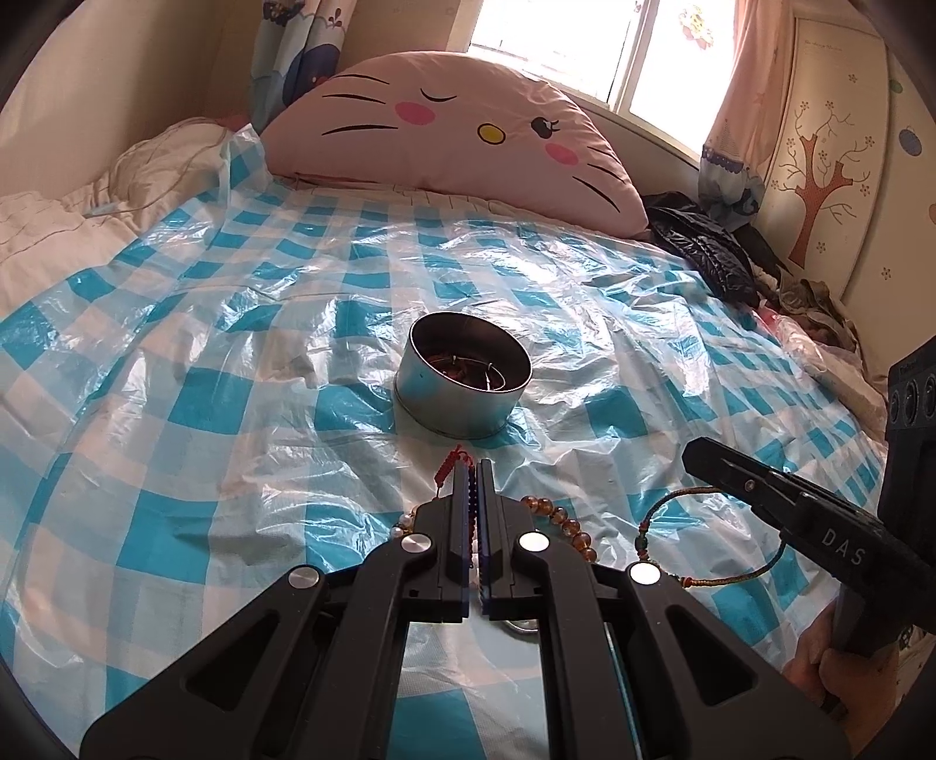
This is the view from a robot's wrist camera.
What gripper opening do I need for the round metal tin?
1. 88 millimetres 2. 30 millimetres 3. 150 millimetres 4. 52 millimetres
1
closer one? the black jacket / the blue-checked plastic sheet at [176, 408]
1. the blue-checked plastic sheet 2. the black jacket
1
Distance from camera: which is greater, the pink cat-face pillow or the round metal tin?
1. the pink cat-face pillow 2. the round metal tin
1
